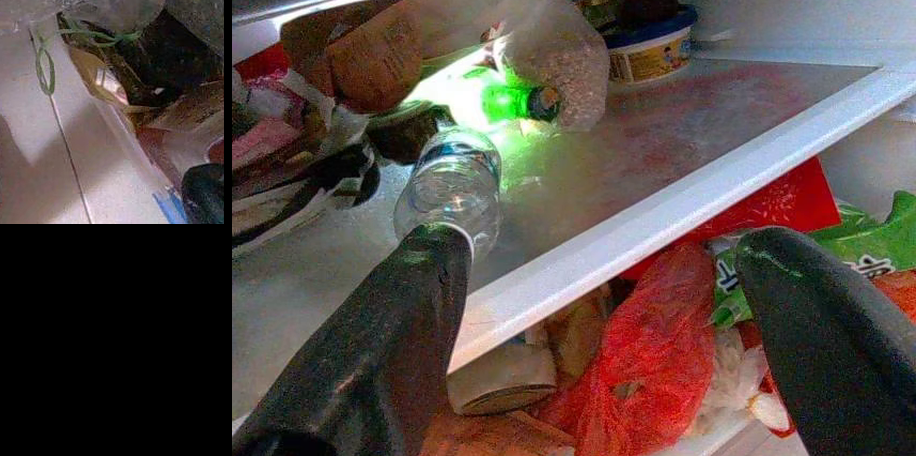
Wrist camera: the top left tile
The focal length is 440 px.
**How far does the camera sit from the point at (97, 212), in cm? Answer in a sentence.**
The point at (97, 212) is at a depth of 55.0 cm.

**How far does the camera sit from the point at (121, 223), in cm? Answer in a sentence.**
The point at (121, 223) is at a depth of 54.7 cm.

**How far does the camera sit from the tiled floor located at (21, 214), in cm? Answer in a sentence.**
The tiled floor located at (21, 214) is at a depth of 56.2 cm.

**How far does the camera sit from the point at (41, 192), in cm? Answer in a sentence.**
The point at (41, 192) is at a depth of 57.0 cm.

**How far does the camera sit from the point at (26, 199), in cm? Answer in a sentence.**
The point at (26, 199) is at a depth of 56.8 cm.

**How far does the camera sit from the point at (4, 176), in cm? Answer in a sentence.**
The point at (4, 176) is at a depth of 57.0 cm.

